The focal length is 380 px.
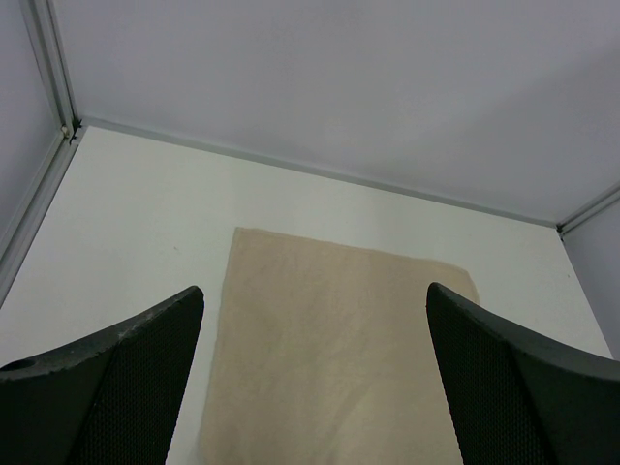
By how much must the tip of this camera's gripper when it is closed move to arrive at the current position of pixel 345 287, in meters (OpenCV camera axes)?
(0.054, 0.074, 0.524)

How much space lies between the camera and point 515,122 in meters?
0.729

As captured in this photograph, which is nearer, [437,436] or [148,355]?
[148,355]

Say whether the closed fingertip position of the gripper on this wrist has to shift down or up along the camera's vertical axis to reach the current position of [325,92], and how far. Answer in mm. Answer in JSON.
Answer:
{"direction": "up", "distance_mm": 266}

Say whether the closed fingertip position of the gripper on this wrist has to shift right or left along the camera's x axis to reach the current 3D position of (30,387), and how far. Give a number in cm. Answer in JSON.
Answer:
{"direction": "left", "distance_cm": 4.3}

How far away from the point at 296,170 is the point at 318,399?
0.439 metres

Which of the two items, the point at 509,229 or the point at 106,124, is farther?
the point at 509,229

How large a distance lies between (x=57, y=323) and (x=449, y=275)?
0.669 m

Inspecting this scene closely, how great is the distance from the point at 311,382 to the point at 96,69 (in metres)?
0.597

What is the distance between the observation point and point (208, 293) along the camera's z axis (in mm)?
587

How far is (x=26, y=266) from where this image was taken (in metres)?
0.519

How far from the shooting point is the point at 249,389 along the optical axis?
53.2 cm

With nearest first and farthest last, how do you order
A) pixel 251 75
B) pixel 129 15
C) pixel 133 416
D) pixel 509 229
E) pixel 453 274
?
pixel 133 416
pixel 129 15
pixel 251 75
pixel 453 274
pixel 509 229

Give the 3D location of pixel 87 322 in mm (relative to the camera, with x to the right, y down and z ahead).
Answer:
(-307, 117, 508)

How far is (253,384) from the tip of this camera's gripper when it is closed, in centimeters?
44.1

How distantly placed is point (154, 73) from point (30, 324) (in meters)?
0.414

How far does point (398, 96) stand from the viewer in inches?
26.44

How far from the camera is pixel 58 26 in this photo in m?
0.544

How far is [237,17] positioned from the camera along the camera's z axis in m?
0.547

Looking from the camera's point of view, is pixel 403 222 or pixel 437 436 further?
pixel 403 222

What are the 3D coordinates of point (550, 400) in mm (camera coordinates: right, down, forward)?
(43, 31, 69)

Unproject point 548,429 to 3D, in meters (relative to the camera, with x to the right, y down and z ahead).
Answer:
(0.044, 0.036, 0.070)

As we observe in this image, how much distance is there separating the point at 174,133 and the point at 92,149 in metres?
0.144

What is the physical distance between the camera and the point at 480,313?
0.346ft

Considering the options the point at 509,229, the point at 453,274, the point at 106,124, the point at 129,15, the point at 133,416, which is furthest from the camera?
the point at 509,229

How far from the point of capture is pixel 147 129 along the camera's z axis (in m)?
0.708

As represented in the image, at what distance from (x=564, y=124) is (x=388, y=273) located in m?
0.453
